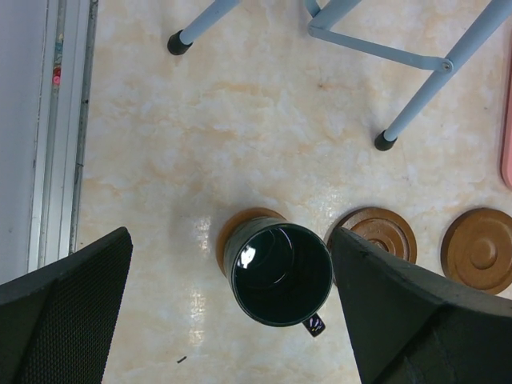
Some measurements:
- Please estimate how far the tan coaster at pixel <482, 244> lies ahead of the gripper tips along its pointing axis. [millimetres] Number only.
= 141
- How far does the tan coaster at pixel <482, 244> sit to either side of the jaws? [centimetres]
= right 30.9
